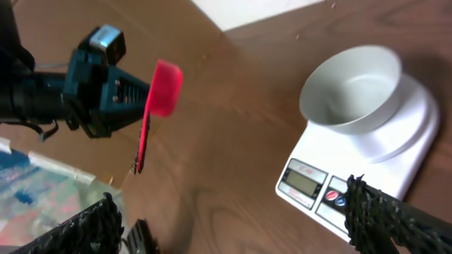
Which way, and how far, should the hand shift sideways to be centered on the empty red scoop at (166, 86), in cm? For the fingers to line up with the empty red scoop at (166, 86), the hand should shift 5.8 centimetres to the left.
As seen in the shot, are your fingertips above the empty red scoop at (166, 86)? No.
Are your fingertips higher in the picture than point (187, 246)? Yes.
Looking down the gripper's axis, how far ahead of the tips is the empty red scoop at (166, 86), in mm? Looking down the gripper's axis, the fingertips are behind the empty red scoop at (166, 86) by 150 millimetres.
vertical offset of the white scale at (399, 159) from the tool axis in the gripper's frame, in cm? The up/down move of the end effector in its own frame that lines it up with the white scale at (399, 159) is 6.8 centimetres down.
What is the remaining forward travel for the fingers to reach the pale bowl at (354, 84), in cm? To be level with the pale bowl at (354, 84), the gripper must still advance 24.7 centimetres.
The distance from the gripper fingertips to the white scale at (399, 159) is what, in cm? The white scale at (399, 159) sits 25.1 centimetres from the gripper's fingertips.
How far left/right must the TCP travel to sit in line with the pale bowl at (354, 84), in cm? Measured left/right from the fingertips, the pale bowl at (354, 84) sits 18.3 centimetres to the right.
